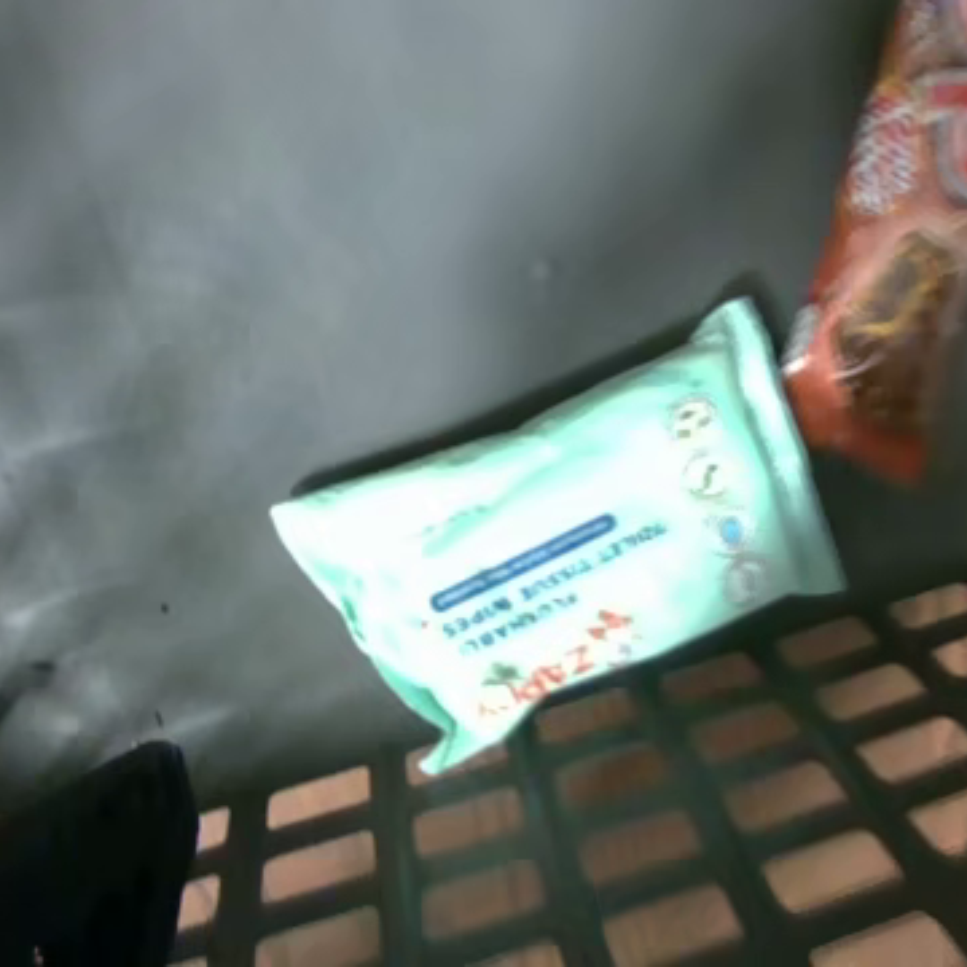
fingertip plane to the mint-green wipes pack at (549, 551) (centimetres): 11
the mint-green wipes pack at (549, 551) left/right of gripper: left
